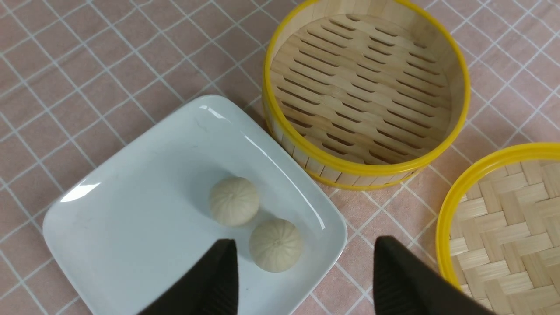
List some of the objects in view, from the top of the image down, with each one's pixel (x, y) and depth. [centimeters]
- bamboo steamer basket: [362, 94], 46.5 cm
- white rectangular plate: [124, 234], 41.5 cm
- bamboo steamer basket: [498, 239], 42.8 cm

